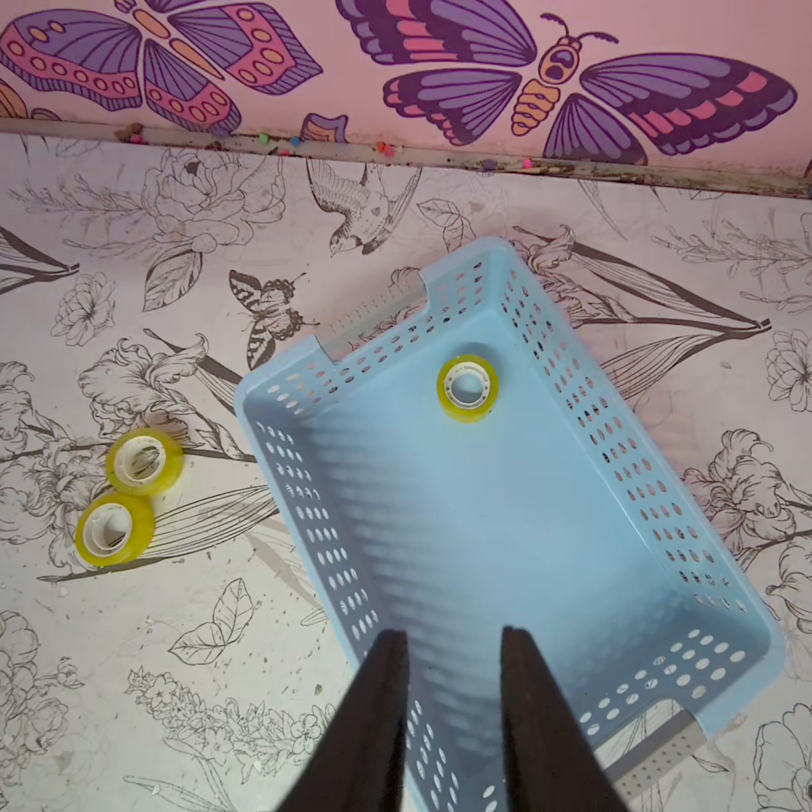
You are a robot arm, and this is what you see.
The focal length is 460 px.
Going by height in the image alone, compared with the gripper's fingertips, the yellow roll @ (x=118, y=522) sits higher.
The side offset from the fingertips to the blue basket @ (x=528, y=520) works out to 6cm to the right.
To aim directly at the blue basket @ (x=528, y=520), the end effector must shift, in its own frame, down.
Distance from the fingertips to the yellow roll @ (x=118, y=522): 37cm.
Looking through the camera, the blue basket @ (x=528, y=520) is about 35cm away.
